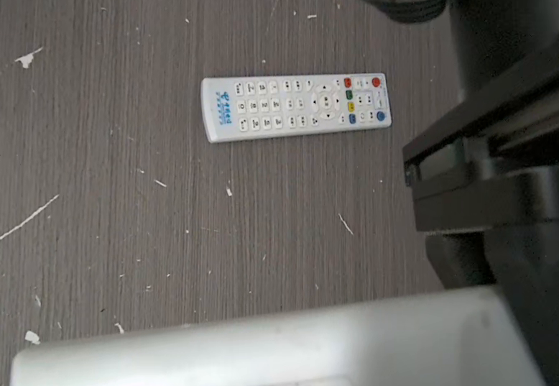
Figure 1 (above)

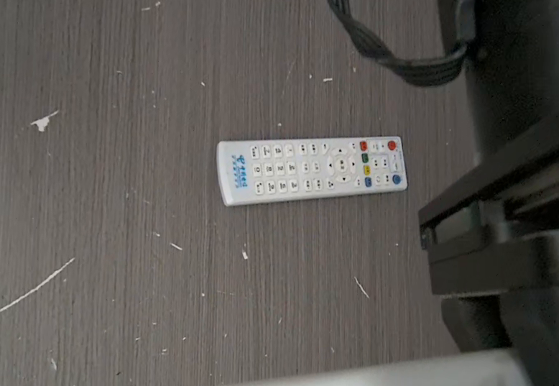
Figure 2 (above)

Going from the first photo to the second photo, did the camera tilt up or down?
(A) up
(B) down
(A)
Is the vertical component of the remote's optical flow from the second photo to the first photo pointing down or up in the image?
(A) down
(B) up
(B)
